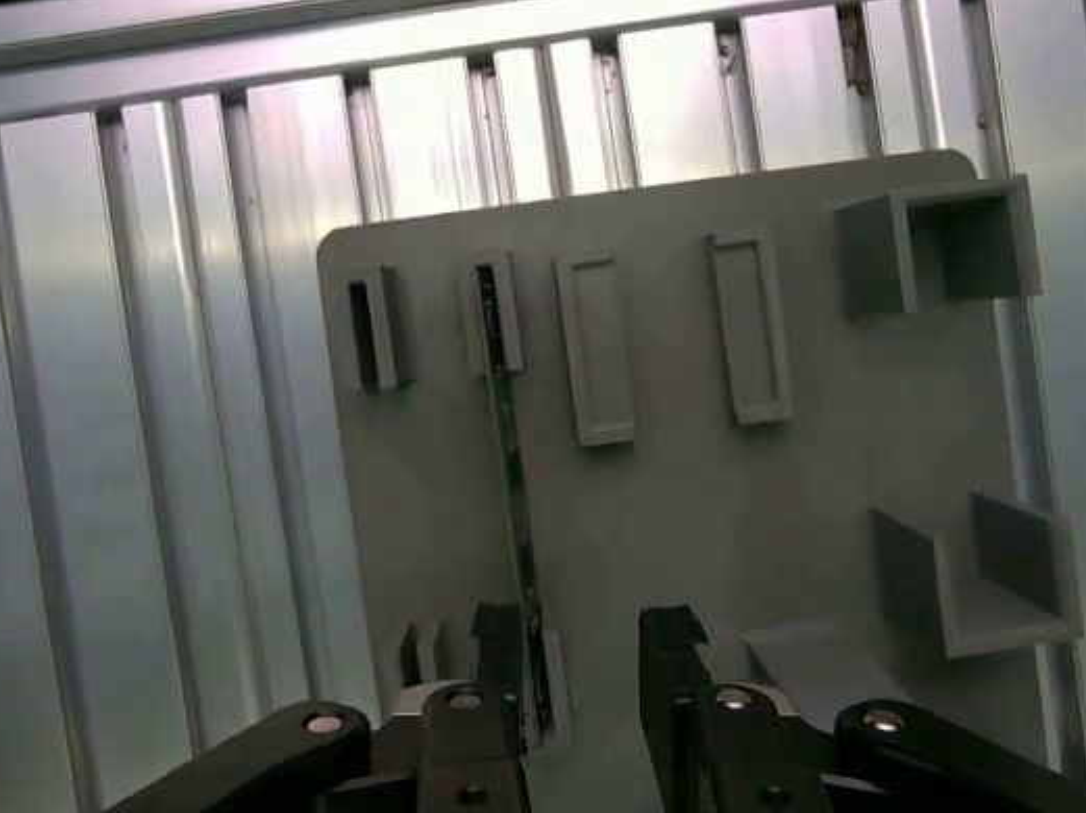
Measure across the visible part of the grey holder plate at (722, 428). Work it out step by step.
Physical size: about 20.6 cm
Opposite edges: (357, 538), (1007, 449)
Size in pixels = sqrt((1007 - 357)^2 + (538 - 449)^2) = 656 px
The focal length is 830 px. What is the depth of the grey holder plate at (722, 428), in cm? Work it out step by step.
Distance from the camera = focal length * physical size / size in pixels = 830 * 20.6 / 656 = 26.1 cm
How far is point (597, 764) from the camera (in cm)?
25.8
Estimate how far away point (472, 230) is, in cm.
25.5
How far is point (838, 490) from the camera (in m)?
0.256
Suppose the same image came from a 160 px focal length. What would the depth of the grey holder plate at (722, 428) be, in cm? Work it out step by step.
Distance from the camera = focal length * physical size / size in pixels = 160 * 20.6 / 656 = 5.0 cm
